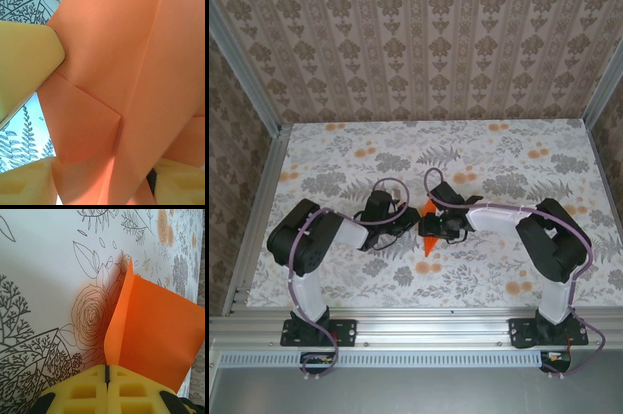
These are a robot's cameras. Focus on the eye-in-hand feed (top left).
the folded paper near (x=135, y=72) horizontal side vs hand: Right
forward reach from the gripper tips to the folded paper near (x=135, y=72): 0.2 in
